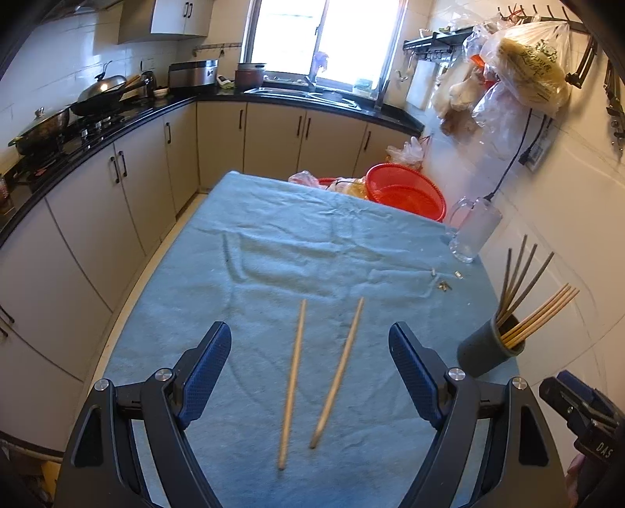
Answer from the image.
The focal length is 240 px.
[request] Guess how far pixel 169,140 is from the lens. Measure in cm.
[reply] Approximately 106 cm.
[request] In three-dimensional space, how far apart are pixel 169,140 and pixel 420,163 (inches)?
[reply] Approximately 56 in.
